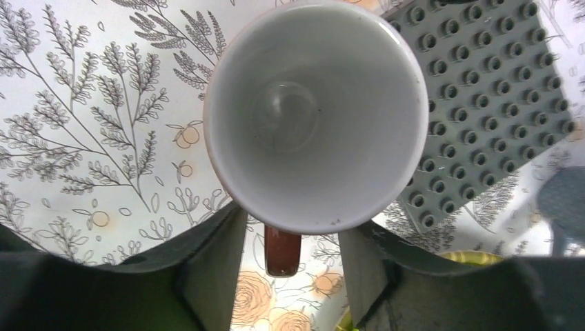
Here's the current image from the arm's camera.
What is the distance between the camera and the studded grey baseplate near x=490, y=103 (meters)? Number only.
0.181

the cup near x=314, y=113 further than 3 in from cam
Yes

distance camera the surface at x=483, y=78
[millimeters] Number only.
177

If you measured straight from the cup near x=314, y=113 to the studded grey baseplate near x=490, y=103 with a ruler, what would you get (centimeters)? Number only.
12.0

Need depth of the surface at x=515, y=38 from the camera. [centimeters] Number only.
17.6

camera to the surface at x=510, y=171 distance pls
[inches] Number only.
7.5

